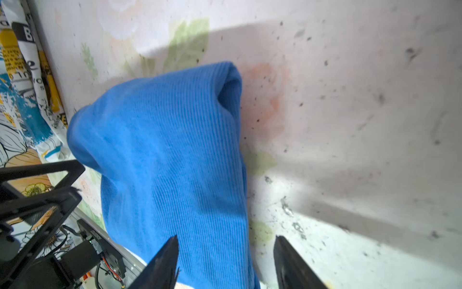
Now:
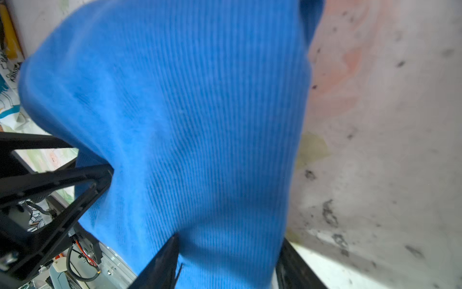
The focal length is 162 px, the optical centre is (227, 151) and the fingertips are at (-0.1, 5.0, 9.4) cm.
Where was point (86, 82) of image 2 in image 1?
[112, 131]
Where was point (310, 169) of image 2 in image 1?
[267, 175]
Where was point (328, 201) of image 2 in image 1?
[283, 198]
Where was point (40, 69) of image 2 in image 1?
[84, 122]
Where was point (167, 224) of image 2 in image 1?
[169, 224]
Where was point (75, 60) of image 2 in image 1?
[107, 119]
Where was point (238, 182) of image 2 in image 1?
[210, 187]
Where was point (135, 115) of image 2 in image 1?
[143, 150]
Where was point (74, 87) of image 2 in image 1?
[104, 134]
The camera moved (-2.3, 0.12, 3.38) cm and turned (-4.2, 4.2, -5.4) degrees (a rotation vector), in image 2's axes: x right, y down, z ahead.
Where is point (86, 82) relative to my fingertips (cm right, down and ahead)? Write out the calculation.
Same point in image 1: (112, 131)
Lens distortion: small, but non-square pixels can throw off triangulation
Depth by eye ≈ 7.9 cm
Right of the camera ≈ -6.9 cm
Down from the camera ≈ -3.2 cm
From the fingertips = (right, down, depth) - fingertips = (-6.9, -3.2, 7.9) - (-0.1, 5.0, 9.4) = (-6.8, -8.2, -1.5) cm
Between the fingers? no
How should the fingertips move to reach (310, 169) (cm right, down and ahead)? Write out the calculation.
Same point in image 1: (267, 175)
Lens distortion: small
With the camera's turn undone = (267, 175) rotated by (4.2, -4.2, 5.4) degrees = (253, 166)
Disparity in x = 253 - 310 = -57 px
Pixels from centre = 253 - 227 = 26 px
Depth = (focal length · move right - pixels from centre · move ahead) / disparity = (162 · (-2.3) - 26 · 3.38) / (-57) = (-372.6 - 87.88) / (-57) = -460.48 / (-57) = 8.1 cm
Right of the camera = (x - centre x) · depth / focal length = (310 - 227) · 8.1 / 162 = 4.1 cm
Down from the camera = (y - centre y) · depth / focal length = (169 - 151) · 8.1 / 162 = 0.9 cm
From the fingertips = (right, down, depth) - fingertips = (4.1, 0.9, 8.1) - (-0.1, 5.0, 9.4) = (4.2, -4.1, -1.3) cm
Between the fingers? no
